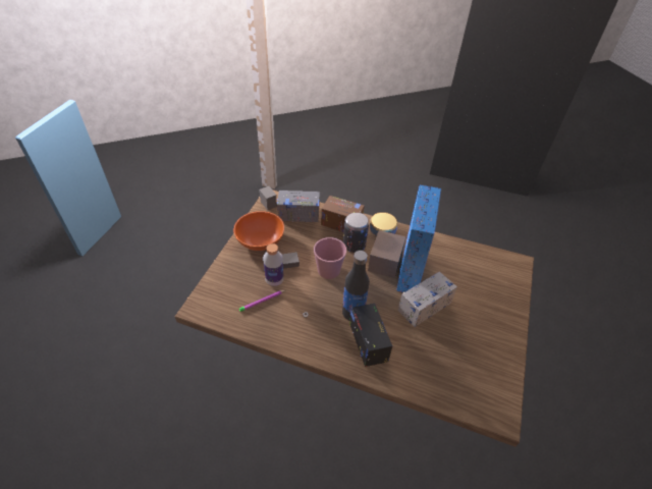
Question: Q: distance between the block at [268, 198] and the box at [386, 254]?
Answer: ~0.44 m

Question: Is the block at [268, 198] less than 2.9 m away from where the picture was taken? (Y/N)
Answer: Y

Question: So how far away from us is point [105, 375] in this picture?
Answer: ~1.96 m

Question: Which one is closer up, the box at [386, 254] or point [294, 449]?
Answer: The box at [386, 254]

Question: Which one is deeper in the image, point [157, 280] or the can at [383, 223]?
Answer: Point [157, 280]

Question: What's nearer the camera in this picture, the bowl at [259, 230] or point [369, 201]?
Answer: The bowl at [259, 230]

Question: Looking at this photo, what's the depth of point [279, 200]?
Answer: ~1.44 m

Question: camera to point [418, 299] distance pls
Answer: ~1.19 m

